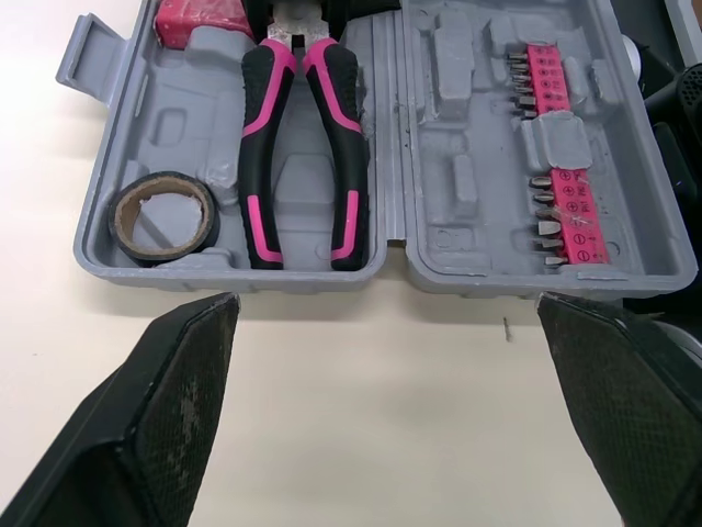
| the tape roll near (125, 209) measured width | 4cm. |
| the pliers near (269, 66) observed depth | 18cm. |
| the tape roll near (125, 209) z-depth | 18cm. |
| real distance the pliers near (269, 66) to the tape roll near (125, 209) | 8cm. |
